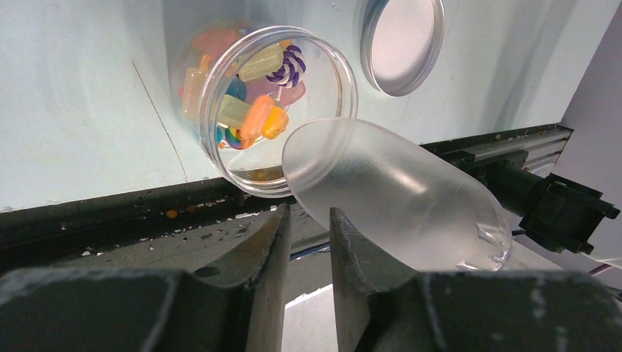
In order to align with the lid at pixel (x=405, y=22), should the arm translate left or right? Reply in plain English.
The lid at pixel (x=405, y=22) is positioned to the gripper's right.
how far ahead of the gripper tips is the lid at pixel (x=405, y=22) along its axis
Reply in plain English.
The fingertips would draw level with the lid at pixel (x=405, y=22) after a forward move of 7 inches.
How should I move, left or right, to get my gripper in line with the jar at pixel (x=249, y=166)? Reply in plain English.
From the hand's current position, the jar at pixel (x=249, y=166) is to the left.
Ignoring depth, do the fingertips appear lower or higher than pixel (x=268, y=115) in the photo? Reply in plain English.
The fingertips are lower in the photo.
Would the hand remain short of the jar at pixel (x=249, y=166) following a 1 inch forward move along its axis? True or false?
true
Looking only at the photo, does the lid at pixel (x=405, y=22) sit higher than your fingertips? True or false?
True.
